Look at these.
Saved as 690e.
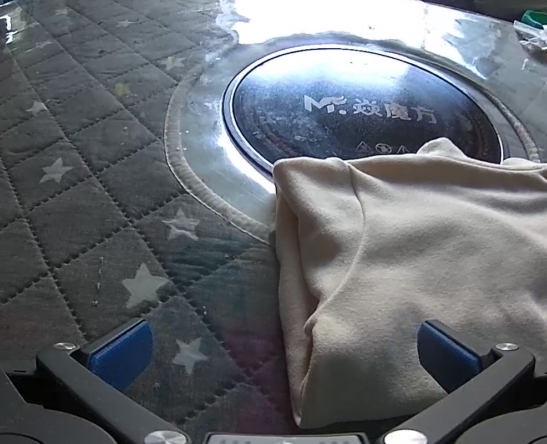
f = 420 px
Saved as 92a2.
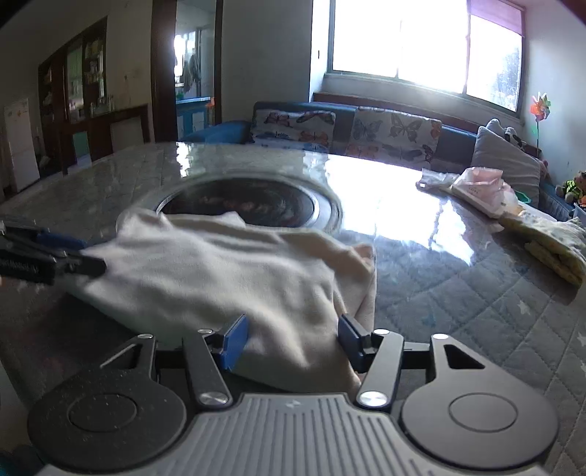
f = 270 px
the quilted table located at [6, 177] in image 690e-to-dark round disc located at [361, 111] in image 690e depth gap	7.5 cm
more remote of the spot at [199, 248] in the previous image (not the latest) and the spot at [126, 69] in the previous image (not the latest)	the spot at [126, 69] in the previous image (not the latest)
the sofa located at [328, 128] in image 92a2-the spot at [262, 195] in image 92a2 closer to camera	the spot at [262, 195] in image 92a2
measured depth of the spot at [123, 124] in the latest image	228.3 cm
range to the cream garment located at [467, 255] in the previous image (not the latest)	19.0 cm
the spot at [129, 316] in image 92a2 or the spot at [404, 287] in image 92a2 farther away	the spot at [404, 287] in image 92a2
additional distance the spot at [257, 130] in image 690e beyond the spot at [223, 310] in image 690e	10.1 cm
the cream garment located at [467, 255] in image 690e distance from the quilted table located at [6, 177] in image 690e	29.4 cm
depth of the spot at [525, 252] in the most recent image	29.9 cm
